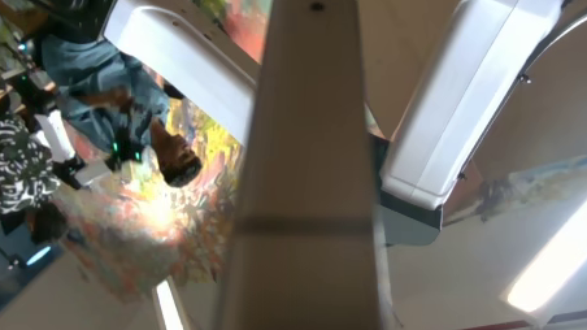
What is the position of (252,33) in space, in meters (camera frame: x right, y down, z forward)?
(-0.236, -0.772, 2.450)

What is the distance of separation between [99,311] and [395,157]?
4.43m

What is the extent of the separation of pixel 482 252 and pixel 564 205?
1.856 feet

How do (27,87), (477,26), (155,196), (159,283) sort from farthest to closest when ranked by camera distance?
(159,283), (155,196), (27,87), (477,26)

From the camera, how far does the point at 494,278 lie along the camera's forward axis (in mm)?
2544

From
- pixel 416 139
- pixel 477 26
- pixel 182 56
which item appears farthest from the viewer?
pixel 182 56

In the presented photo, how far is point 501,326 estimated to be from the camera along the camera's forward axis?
2.40 meters

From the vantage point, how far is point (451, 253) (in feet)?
9.15

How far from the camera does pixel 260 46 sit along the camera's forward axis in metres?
2.47

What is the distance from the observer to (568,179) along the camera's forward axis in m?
2.41

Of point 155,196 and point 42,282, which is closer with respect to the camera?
point 155,196

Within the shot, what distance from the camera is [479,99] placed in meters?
0.27

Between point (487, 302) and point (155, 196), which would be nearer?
point (487, 302)

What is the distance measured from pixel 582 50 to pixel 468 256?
87.37 inches

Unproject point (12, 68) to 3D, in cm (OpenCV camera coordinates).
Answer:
(-95.7, -33.1, 146.9)

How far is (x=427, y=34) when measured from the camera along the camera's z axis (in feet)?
2.57

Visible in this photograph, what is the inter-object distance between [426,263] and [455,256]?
0.21 meters

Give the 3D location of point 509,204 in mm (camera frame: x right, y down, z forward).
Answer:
(1404, 258, 2655)

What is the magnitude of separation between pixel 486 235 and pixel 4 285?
3.88 metres

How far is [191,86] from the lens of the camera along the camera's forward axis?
13.72 inches

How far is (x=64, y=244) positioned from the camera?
4.08 meters

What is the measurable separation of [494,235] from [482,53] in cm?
272.2

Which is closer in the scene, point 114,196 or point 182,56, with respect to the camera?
point 182,56
